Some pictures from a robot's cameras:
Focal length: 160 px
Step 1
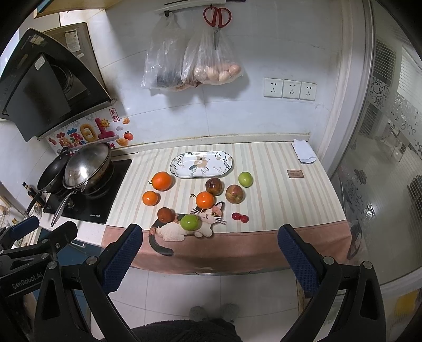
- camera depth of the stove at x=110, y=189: 69.9 cm
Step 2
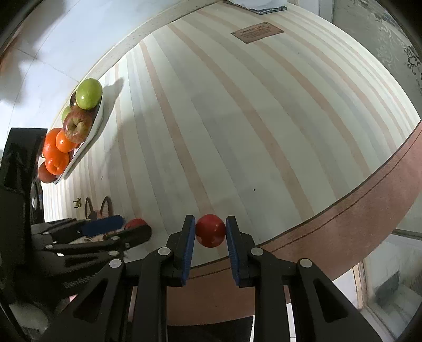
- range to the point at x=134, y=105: 21.7 cm
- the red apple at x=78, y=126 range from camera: 19.5 cm
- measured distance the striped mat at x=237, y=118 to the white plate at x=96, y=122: 23.5 cm
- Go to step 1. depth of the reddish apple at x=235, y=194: 55.5 cm
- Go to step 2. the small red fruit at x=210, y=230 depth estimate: 11.2 cm
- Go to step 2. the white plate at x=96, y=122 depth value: 22.0 cm
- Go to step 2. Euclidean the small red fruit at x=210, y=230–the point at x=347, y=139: 15.7 cm
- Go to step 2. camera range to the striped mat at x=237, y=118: 15.7 cm
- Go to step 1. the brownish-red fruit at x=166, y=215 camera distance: 54.2 cm
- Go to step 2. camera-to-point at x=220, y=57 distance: 17.9 cm
